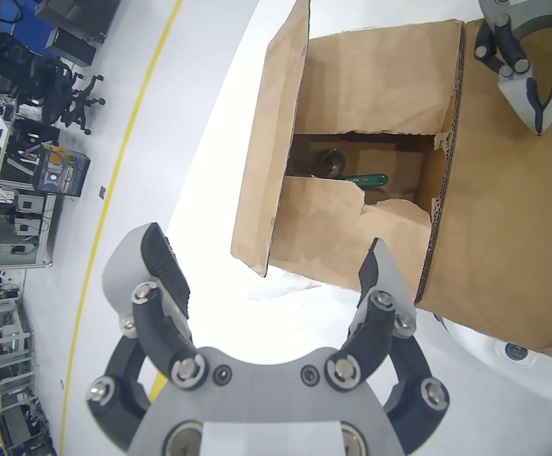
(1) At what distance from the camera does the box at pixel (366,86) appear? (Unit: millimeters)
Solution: That's 235 millimeters.
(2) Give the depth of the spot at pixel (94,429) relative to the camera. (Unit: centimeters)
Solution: It's 189 centimeters away.
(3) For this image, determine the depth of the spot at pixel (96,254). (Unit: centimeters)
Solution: Approximately 196 centimeters.
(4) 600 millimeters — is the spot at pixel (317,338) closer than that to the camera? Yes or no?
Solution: yes
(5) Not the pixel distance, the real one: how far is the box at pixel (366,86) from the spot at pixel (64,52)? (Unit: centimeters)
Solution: I get 382 centimeters.
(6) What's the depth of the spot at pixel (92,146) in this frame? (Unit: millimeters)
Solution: The spot at pixel (92,146) sits about 2153 millimeters away.
